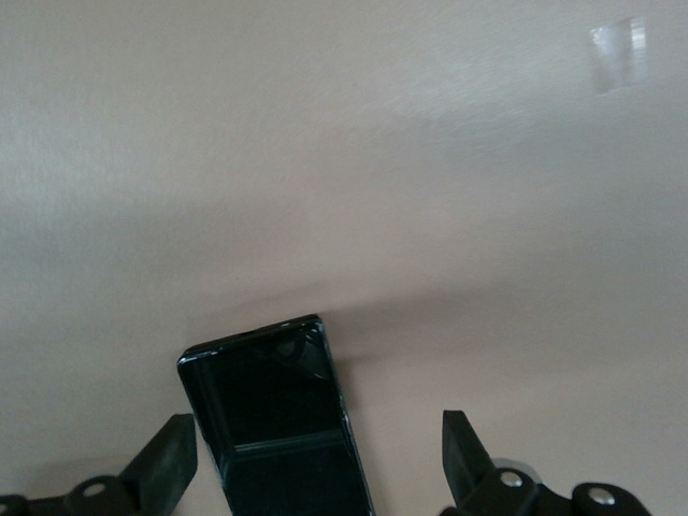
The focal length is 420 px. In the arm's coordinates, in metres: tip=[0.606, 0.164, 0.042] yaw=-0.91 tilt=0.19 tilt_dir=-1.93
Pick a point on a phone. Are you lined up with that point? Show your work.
Phone: at (263, 392)
Where the gripper would land: (317, 369)
Gap right in the image ≈ -0.026 m
Gap up in the image ≈ -0.010 m
Image right, in the arm's axes = (cos(yaw), sin(yaw)) = (cos(-0.91), sin(-0.91)) = (0.614, -0.790)
Image up, in the arm's axes = (-sin(yaw), cos(yaw)) = (0.790, 0.614)
Move = gap right × image right + gap up × image up = -0.026 × (0.614, -0.790) + (-0.010) × (0.790, 0.614) = (-0.024, 0.014) m
Goal = tip + move = (0.606, 0.164) + (-0.024, 0.014) = (0.582, 0.178) m
Distance to move = √((-0.024)² + 0.014²) = 0.028 m
Lined up (within 0.02 m)? 0.028 ≥ 0.02, so no
